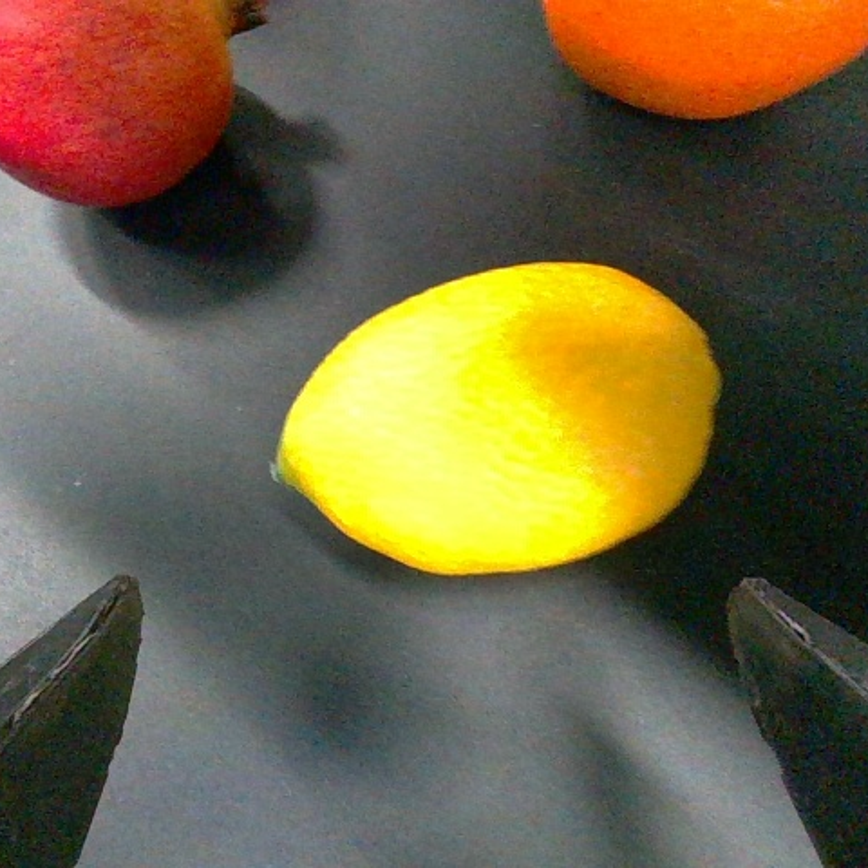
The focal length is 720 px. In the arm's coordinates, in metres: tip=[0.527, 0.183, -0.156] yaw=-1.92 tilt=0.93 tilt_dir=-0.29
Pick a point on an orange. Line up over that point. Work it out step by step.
Orange: pixel (717, 47)
Spot straight below the gripper: (425, 661)
Gap right in the picture ≈ 0.065 m
Gap up in the picture ≈ 0.123 m
Picture right, in the arm's axes = (cos(yaw), sin(yaw)) = (cos(-1.92), sin(-1.92)) = (-0.342, -0.940)
Picture up, in the arm's axes = (-sin(yaw), cos(yaw)) = (0.940, -0.342)
Move = gap right × picture right + gap up × picture up = 0.065 × (-0.342, -0.940) + 0.123 × (0.940, -0.342) = (0.093, -0.103) m
Target = tip + move = (0.527, 0.183) + (0.093, -0.103) = (0.620, 0.080) m
Distance to move = √(0.093² + (-0.103)²) = 0.139 m
Already lined up (within 0.02 m)? 0.139 ≥ 0.02, so no
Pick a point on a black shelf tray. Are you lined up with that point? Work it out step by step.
Black shelf tray: pixel (62, 509)
Spot straight below the gripper: (425, 661)
Gap right in the picture ≈ -0.094 m
Gap up in the picture ≈ 0.037 m
Picture right, in the arm's axes = (cos(yaw), sin(yaw)) = (cos(-1.92), sin(-1.92)) = (-0.342, -0.940)
Picture up, in the arm's axes = (-sin(yaw), cos(yaw)) = (0.940, -0.342)
Move = gap right × picture right + gap up × picture up = -0.094 × (-0.342, -0.940) + 0.037 × (0.940, -0.342) = (0.067, 0.076) m
Target = tip + move = (0.527, 0.183) + (0.067, 0.076) = (0.594, 0.259) m
Distance to move = √(0.067² + 0.076²) = 0.101 m
Lined up (within 0.02 m)? 0.101 ≥ 0.02, so no
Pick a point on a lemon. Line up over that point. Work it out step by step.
Lemon: pixel (498, 416)
Spot straight below the gripper: (425, 661)
Gap right in the picture ≈ 0.012 m
Gap up in the picture ≈ 0.032 m
Picture right, in the arm's axes = (cos(yaw), sin(yaw)) = (cos(-1.92), sin(-1.92)) = (-0.342, -0.940)
Picture up, in the arm's axes = (-sin(yaw), cos(yaw)) = (0.940, -0.342)
Move = gap right × picture right + gap up × picture up = 0.012 × (-0.342, -0.940) + 0.032 × (0.940, -0.342) = (0.026, -0.022) m
Target = tip + move = (0.527, 0.183) + (0.026, -0.022) = (0.553, 0.161) m
Distance to move = √(0.026² + (-0.022)²) = 0.034 m
Already lined up (within 0.02 m)? 0.034 ≥ 0.02, so no
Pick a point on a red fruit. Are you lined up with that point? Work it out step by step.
Red fruit: pixel (82, 89)
Spot straight below the gripper: (425, 661)
Gap right in the picture ≈ -0.077 m
Gap up in the picture ≈ 0.117 m
Picture right, in the arm's axes = (cos(yaw), sin(yaw)) = (cos(-1.92), sin(-1.92)) = (-0.342, -0.940)
Picture up, in the arm's axes = (-sin(yaw), cos(yaw)) = (0.940, -0.342)
Move = gap right × picture right + gap up × picture up = -0.077 × (-0.342, -0.940) + 0.117 × (0.940, -0.342) = (0.136, 0.032) m
Target = tip + move = (0.527, 0.183) + (0.136, 0.032) = (0.663, 0.215) m
Distance to move = √(0.136² + 0.032²) = 0.140 m
Lined up (within 0.02 m)? 0.140 ≥ 0.02, so no
